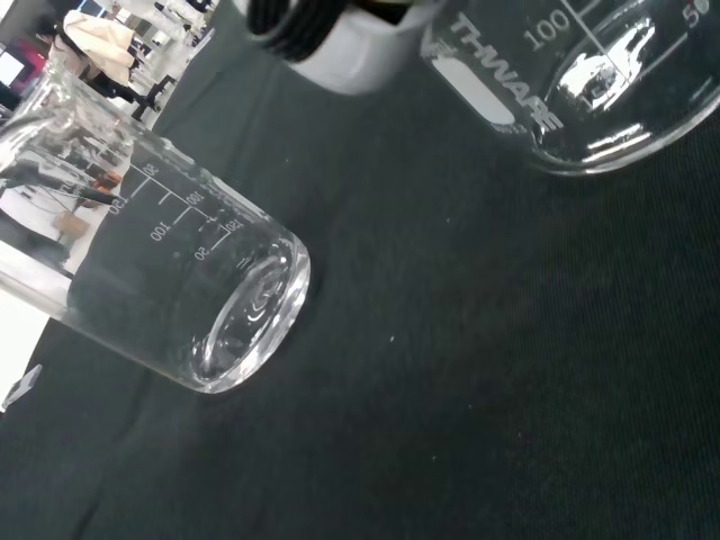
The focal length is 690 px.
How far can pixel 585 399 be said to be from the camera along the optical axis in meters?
0.119

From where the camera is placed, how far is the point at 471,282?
160 millimetres

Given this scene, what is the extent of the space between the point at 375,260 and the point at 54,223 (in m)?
0.089

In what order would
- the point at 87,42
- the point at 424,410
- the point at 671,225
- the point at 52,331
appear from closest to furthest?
the point at 671,225 < the point at 424,410 < the point at 52,331 < the point at 87,42

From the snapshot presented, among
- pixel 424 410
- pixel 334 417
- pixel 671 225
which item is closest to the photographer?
pixel 671 225

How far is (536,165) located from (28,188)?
0.129m

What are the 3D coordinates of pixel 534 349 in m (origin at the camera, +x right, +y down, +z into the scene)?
(0.033, 0.015, 0.134)

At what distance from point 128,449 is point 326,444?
0.126 m

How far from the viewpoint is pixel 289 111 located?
1.160 feet

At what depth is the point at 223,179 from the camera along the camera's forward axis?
1.235 feet

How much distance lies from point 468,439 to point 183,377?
0.121 metres

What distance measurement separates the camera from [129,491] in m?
0.240

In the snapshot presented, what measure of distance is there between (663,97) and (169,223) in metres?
0.141

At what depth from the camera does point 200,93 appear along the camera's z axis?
57.6 centimetres

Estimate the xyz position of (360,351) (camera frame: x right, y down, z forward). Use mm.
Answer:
(-1, 21, 179)

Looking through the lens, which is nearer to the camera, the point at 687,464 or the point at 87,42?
the point at 687,464

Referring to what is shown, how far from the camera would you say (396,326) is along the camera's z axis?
17.3 centimetres

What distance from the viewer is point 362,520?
0.144m

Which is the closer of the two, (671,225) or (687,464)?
(687,464)

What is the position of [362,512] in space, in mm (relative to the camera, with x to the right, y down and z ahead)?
(0, 51, 145)

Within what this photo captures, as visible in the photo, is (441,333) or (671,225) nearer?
(671,225)

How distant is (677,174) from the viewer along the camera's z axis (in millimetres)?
132

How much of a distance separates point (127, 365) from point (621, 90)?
0.848ft
